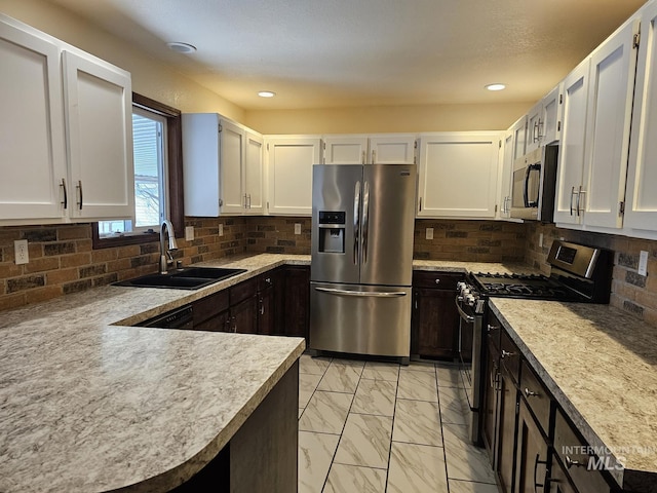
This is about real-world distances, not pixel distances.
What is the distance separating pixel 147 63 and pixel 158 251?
1.34m

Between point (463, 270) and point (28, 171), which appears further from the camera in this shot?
point (463, 270)

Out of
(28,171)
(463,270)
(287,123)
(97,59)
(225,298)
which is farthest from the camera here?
(287,123)

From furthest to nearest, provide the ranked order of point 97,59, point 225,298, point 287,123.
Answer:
1. point 287,123
2. point 225,298
3. point 97,59

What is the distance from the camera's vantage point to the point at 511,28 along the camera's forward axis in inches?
89.3

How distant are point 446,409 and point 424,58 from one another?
2464mm

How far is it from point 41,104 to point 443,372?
3.31m

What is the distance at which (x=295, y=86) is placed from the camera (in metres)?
3.49

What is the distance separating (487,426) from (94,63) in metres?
2.78

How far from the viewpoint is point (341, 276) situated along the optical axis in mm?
3588

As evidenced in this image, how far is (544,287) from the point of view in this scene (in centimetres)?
252

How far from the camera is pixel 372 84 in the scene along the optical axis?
133 inches

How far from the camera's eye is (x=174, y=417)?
92 centimetres

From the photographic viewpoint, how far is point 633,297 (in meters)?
1.90

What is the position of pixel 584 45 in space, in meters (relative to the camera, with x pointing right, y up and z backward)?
(1.60, 1.25, -2.47)

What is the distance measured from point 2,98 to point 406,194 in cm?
272

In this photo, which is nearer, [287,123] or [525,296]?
[525,296]

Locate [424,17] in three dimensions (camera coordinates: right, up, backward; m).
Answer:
(0.53, 1.25, -2.16)

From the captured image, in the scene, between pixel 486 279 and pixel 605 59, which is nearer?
pixel 605 59

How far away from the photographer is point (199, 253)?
3.53m

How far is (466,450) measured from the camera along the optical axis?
2330 mm

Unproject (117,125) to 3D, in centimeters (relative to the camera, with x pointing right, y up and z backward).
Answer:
(-112, 64, -209)

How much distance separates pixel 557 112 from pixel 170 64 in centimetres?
264
